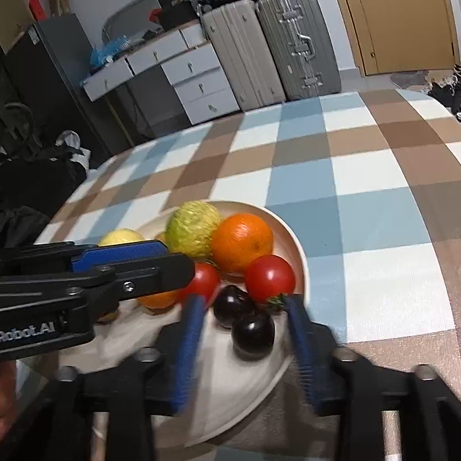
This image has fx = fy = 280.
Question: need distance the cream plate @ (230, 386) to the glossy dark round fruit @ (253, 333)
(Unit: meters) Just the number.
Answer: 0.037

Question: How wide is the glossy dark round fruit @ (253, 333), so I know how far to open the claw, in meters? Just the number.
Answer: 0.022

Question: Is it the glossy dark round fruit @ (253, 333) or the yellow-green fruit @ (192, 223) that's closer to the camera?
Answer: glossy dark round fruit

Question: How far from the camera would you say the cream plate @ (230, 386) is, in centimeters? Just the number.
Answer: 14.0

